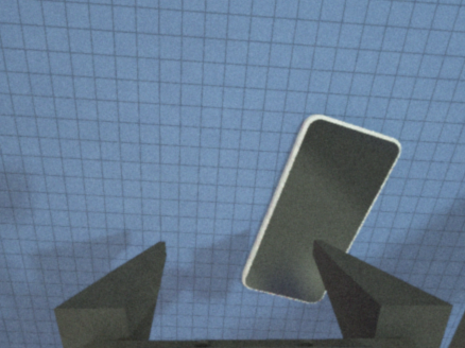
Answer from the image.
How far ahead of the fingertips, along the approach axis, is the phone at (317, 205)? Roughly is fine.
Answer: Approx. 6 cm
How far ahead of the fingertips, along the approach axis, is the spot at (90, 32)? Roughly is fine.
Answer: Approx. 6 cm
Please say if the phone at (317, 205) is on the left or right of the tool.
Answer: Right
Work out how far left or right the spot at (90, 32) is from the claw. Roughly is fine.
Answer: Left by 9 cm
